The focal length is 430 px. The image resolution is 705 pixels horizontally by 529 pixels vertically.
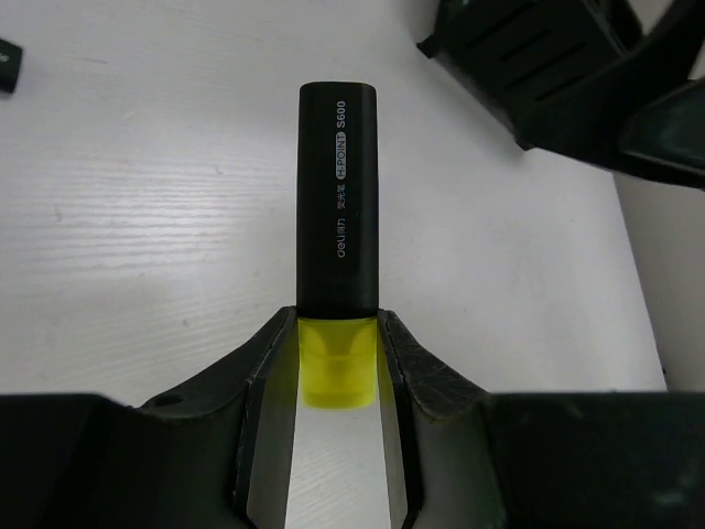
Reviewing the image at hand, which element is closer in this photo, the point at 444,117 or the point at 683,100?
the point at 683,100

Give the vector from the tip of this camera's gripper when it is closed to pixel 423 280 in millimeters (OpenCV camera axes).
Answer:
(61, -8, 203)

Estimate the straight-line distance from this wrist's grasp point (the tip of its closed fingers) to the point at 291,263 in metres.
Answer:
0.135

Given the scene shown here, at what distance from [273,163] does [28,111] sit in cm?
13.0

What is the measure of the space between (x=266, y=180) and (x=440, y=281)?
6.70 inches

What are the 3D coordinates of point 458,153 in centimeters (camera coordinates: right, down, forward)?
(10.1, -11.4, 41.9)

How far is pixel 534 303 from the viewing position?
456 millimetres

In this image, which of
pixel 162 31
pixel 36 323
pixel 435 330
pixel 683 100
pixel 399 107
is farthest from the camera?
pixel 399 107

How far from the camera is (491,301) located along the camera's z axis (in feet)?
1.338

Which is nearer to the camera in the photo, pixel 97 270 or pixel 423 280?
pixel 97 270

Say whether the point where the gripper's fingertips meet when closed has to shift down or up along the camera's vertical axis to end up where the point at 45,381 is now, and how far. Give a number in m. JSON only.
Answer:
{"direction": "down", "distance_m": 0.033}

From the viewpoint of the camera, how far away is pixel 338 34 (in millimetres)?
345

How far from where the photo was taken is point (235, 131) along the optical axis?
27.0 cm

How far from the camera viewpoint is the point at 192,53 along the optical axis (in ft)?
0.858

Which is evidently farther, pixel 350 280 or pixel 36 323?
pixel 36 323

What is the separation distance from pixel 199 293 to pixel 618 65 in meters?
0.238

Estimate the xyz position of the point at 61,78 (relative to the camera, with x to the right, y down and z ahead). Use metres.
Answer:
(-0.148, -0.096, 0.214)

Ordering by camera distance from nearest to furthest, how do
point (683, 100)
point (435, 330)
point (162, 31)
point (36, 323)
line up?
point (683, 100)
point (36, 323)
point (162, 31)
point (435, 330)

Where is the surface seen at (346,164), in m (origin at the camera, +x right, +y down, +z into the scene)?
(-0.003, -0.033, 0.135)

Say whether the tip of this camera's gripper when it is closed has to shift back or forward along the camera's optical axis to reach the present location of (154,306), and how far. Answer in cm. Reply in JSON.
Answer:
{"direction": "forward", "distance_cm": 7.3}

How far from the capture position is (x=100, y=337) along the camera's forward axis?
20.4cm

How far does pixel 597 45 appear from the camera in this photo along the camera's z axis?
1.209ft

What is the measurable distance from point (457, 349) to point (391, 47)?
27.3 cm

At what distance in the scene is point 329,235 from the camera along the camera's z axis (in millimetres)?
137

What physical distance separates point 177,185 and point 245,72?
0.319 ft

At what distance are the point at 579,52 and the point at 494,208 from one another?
0.155 m

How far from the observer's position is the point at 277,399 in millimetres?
73
